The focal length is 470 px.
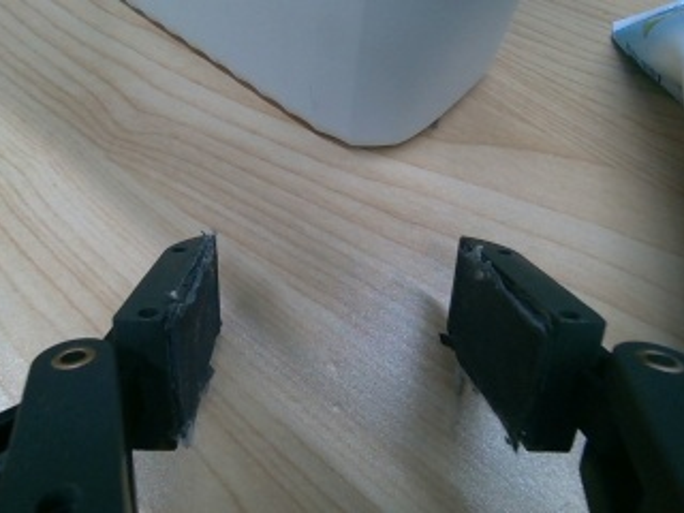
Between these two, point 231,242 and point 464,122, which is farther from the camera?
point 464,122

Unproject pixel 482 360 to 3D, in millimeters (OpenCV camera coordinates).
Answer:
(25, 18, 85)

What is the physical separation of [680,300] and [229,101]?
13.2 centimetres

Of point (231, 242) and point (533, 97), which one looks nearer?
point (231, 242)

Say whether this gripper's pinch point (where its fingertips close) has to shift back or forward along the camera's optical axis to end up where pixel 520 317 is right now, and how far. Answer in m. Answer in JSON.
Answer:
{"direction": "back", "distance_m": 0.038}

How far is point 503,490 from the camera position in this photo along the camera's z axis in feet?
0.31

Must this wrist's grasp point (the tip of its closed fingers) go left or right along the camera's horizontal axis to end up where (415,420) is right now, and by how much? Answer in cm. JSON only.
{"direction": "right", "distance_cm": 1.7}

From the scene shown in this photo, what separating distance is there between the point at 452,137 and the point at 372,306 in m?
0.06

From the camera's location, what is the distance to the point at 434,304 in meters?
0.11

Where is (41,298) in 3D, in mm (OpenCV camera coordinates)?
(-72, 10, 106)

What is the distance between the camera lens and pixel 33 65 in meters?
0.14

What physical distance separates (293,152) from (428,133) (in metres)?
0.04

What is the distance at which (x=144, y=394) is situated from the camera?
0.07 meters

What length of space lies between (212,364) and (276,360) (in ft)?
0.05

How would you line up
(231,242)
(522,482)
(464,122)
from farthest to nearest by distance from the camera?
(464,122), (231,242), (522,482)

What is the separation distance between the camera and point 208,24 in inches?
5.22

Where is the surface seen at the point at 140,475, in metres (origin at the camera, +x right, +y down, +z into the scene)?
(-0.041, 0.044, 0.090)

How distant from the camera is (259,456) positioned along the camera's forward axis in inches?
3.68

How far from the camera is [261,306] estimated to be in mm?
110

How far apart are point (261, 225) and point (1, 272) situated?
0.217ft

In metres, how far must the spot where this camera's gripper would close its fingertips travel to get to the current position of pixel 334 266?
0.005

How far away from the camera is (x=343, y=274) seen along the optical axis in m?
0.12

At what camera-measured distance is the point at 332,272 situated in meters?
0.12

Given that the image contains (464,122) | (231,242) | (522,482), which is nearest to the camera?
(522,482)

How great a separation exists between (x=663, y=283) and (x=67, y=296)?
146mm

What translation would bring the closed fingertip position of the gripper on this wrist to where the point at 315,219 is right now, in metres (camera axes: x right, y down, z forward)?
(-0.005, -0.016, 0.010)

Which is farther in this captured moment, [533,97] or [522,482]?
[533,97]
